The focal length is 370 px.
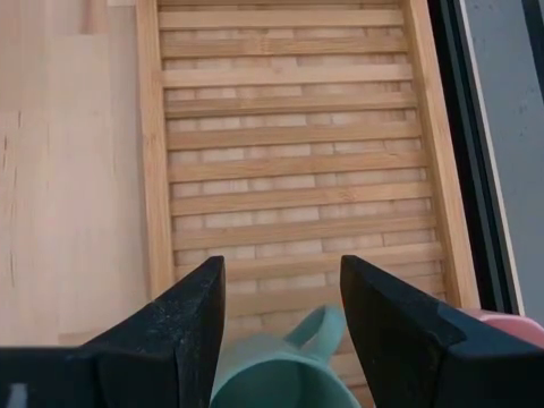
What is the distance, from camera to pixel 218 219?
28.0 cm

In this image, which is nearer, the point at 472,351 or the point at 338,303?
the point at 472,351

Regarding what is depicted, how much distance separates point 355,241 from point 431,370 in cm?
23.6

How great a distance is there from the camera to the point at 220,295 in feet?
0.304

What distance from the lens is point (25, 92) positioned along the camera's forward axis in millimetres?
273

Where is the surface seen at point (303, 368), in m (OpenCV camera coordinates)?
(0.021, 0.115, 0.257)

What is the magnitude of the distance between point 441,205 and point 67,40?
33.2 cm

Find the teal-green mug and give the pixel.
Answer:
(283, 364)

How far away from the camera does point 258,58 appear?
1.028 ft

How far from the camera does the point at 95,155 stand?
10.84 inches

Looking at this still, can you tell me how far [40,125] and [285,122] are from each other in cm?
19.1

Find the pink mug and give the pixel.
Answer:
(512, 331)

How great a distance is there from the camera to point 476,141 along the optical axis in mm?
327

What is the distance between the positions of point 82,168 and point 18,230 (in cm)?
6.3

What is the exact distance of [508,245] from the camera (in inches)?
12.41

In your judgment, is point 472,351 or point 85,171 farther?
point 85,171

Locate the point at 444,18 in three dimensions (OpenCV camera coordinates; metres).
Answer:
(0.157, -0.168, 0.342)

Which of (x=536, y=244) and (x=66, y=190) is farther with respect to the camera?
(x=536, y=244)

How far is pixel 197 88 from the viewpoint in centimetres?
29.8
